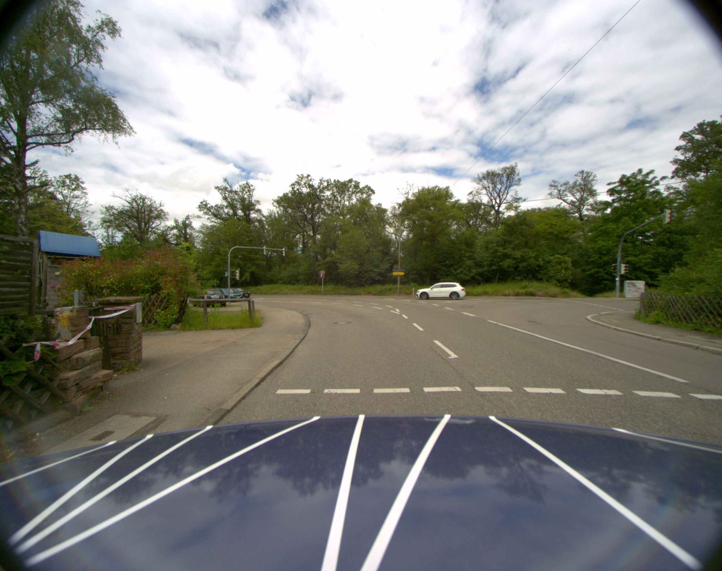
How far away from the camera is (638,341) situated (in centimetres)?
749

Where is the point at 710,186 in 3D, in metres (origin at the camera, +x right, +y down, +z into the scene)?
(13.94, -4.07, 10.15)

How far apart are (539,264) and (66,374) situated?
34268 millimetres

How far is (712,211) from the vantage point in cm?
1133

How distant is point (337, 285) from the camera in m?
42.5

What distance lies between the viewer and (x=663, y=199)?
84.5 ft

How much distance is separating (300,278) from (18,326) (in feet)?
145

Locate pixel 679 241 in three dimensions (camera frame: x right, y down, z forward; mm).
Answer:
(28665, -4176, 22892)

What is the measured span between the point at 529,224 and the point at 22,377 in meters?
34.0

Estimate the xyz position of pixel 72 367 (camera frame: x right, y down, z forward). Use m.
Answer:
(-3.42, 0.93, 2.99)

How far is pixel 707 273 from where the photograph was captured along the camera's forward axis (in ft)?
31.6

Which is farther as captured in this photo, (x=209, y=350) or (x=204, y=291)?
(x=204, y=291)

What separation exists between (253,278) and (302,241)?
19137 millimetres

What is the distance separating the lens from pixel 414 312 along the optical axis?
14.9 m

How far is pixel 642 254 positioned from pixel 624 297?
22.1 feet

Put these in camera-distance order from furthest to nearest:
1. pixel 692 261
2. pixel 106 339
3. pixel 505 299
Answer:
pixel 505 299
pixel 692 261
pixel 106 339

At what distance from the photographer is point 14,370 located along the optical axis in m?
2.32

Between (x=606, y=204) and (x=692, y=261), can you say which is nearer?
(x=692, y=261)

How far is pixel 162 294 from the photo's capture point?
25.1 ft

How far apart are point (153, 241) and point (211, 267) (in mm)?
27055

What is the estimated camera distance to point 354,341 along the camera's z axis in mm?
7586

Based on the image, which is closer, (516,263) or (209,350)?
(209,350)

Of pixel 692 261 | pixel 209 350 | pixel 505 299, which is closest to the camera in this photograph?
pixel 209 350
